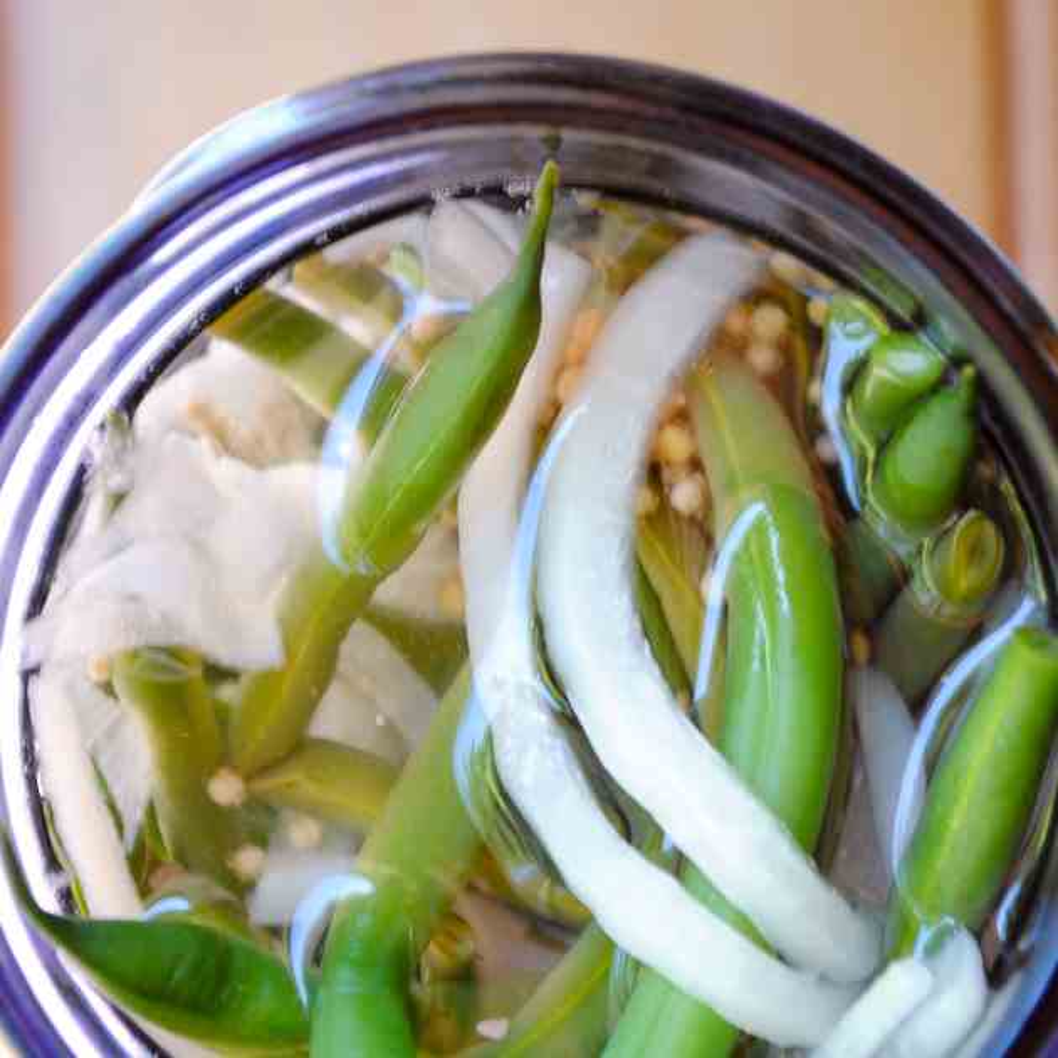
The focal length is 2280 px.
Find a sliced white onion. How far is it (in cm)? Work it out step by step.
Location: (553, 764)
Edges: (546, 267), (761, 1033)
Apparent size = √((761 - 546)² + (1033 - 267)²) = 796 px
True size ≈ 5.8 cm
Distance from the camera = focal length · true size / apparent size = 2280 · 5.8 / 796 = 16.6 cm
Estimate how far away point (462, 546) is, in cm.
16.8
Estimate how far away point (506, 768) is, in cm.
16.6
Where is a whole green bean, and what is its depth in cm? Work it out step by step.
Location: (398, 496)
Edges: (242, 768), (555, 168)
Apparent size = √((555 - 242)² + (768 - 168)²) = 677 px
True size ≈ 4.8 cm
Distance from the camera = focal length · true size / apparent size = 2280 · 4.8 / 677 = 16.2 cm
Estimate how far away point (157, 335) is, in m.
0.170
